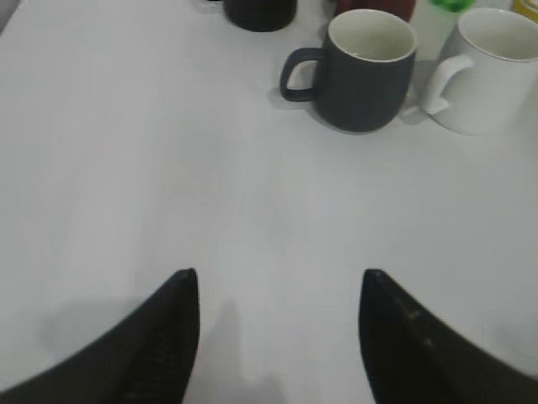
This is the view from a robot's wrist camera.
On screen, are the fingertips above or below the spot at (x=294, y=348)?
above
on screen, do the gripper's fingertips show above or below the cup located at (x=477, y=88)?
below
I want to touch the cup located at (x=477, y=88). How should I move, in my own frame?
17.9 centimetres right, 2.2 centimetres up, 27.4 centimetres forward
